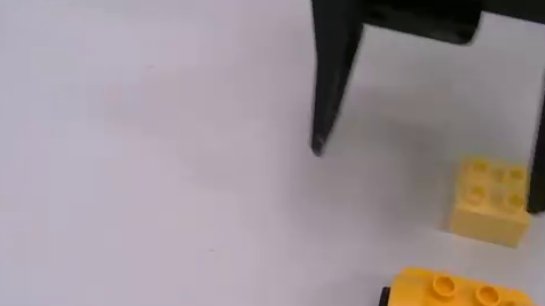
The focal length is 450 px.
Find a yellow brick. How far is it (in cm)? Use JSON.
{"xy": [490, 201], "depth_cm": 20.2}
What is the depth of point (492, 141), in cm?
25.6
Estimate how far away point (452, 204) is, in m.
0.209
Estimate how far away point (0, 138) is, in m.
0.260
